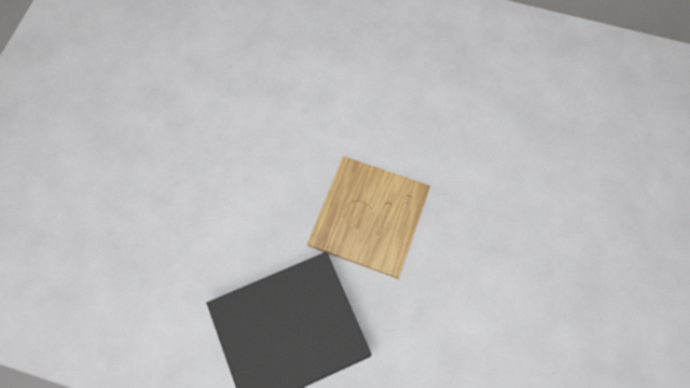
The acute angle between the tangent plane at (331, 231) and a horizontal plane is 0°.
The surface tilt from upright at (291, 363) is 90°.
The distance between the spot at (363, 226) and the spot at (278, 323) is 17.0 centimeters.
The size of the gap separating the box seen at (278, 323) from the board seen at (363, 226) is 0.8 centimeters.
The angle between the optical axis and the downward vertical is 20°.
